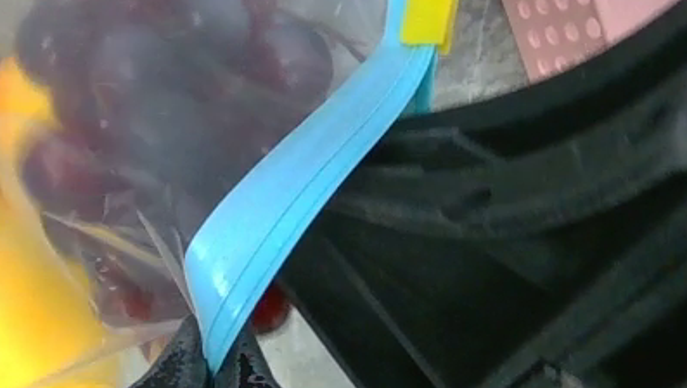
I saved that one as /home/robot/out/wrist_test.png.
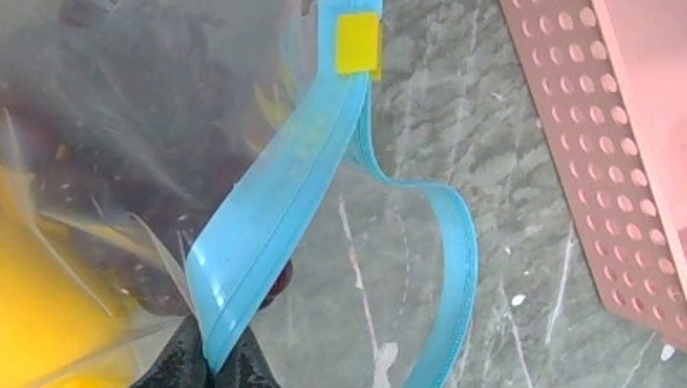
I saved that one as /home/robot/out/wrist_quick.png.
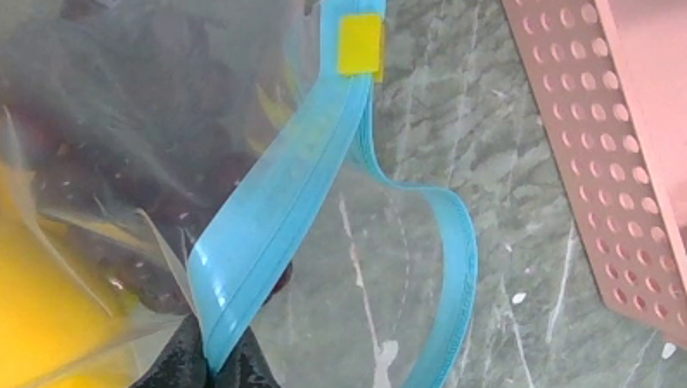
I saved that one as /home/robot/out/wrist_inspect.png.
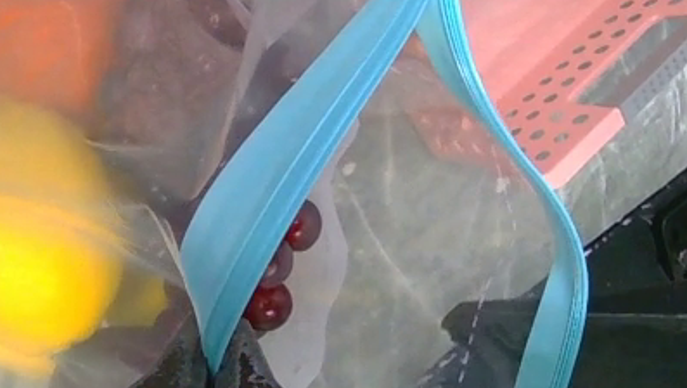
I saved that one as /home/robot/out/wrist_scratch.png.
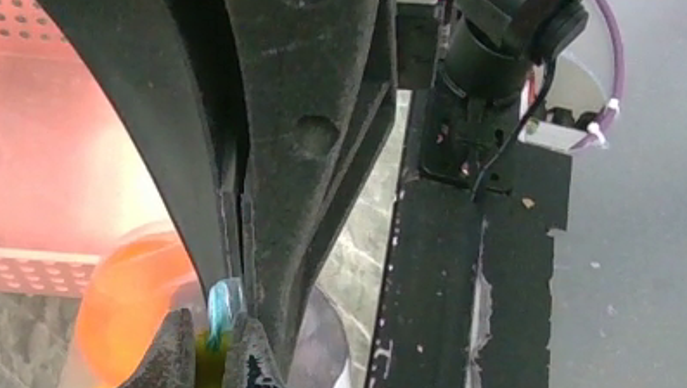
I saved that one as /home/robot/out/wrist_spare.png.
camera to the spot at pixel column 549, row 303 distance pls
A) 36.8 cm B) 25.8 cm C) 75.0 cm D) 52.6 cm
D) 52.6 cm
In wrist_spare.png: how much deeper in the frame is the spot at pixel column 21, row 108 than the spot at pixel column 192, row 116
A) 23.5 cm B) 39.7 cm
B) 39.7 cm
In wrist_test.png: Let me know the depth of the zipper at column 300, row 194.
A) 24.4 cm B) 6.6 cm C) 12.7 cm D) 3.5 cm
C) 12.7 cm
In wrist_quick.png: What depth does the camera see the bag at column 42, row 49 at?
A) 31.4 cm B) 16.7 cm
A) 31.4 cm
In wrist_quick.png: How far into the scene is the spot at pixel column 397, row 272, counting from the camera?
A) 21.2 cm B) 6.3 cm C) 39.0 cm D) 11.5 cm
C) 39.0 cm
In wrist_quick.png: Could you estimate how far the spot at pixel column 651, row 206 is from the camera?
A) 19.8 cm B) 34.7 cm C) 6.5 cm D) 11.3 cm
B) 34.7 cm
